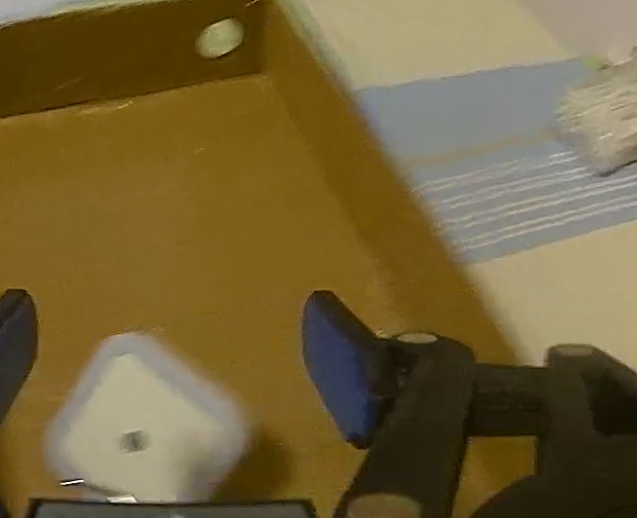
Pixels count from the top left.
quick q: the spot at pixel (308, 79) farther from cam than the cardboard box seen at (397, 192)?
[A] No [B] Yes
B
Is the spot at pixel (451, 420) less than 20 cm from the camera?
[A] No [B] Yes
B
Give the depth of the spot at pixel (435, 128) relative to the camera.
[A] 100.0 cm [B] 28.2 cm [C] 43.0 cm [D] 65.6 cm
C
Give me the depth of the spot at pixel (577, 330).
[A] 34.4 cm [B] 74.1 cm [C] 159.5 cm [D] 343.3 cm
A
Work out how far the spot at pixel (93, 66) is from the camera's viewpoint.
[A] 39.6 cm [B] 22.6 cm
A
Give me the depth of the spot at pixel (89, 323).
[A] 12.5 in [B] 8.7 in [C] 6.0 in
A
